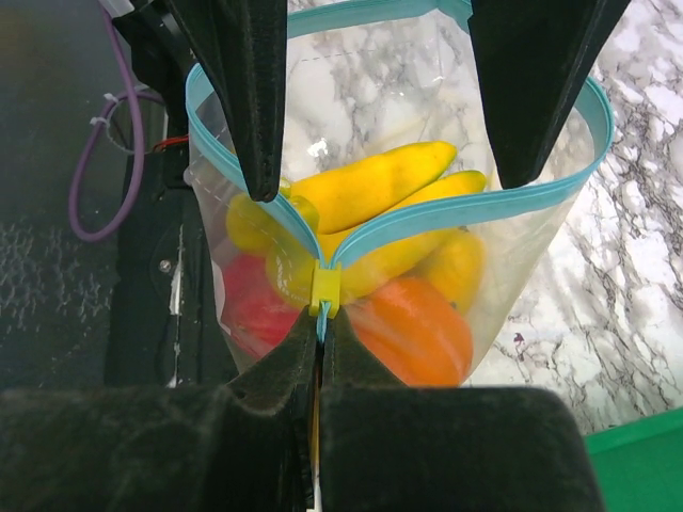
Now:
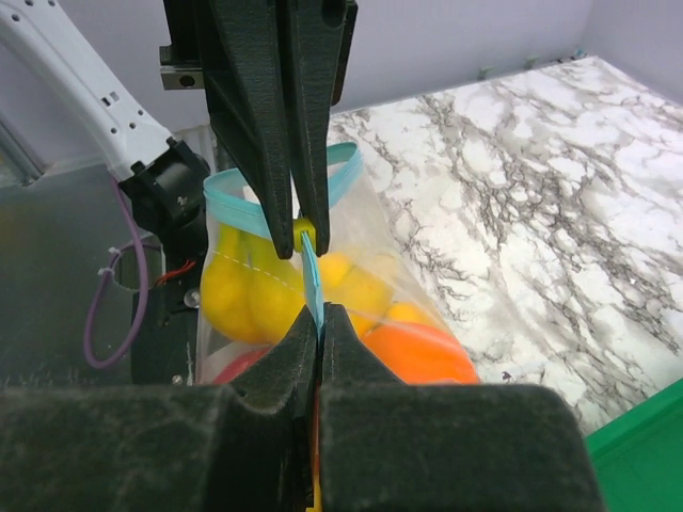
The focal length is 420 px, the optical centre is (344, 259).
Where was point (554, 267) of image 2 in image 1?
[609, 226]
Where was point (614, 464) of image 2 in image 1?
[603, 454]
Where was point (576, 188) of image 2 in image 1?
[669, 132]
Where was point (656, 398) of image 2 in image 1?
[681, 413]
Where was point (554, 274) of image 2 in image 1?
[607, 235]
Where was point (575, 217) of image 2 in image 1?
[655, 169]
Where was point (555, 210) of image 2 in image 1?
[633, 156]
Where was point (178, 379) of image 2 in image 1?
[167, 264]
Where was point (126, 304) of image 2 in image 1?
[119, 166]
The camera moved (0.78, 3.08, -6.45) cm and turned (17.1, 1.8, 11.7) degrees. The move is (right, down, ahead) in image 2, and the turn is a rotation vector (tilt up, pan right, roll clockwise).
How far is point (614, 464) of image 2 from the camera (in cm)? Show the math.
Same point in image 1: (603, 454)
Lens distortion: small
Without the rotation = (603, 454) rotated by (-17.1, -1.8, -11.7) degrees = (685, 557)
Shift in y = 557 - 464 = 93 px
Pixels from centre = 557 - 259 = 298 px
Depth = (focal length × move down - pixels from centre × move ahead) / shift = (420 × 3.08 - 298 × (-6.45)) / 93 = (1293.6 - (-1922.1)) / 93 = 3215.7 / 93 = 34.6 cm
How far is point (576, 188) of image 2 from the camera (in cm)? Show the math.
Same point in image 1: (669, 132)
Lens distortion: small
Without the rotation = (669, 132) rotated by (-17.1, -1.8, -11.7) degrees = (612, 206)
Shift in x = 612 - 576 = 36 px
Pixels from centre = 612 - 344 = 268 px
Depth = (focal length × move right - pixels from centre × move ahead) / shift = (420 × 0.78 - 268 × (-6.45)) / 36 = (327.6 - (-1728.6)) / 36 = 2056.2 / 36 = 57.1 cm
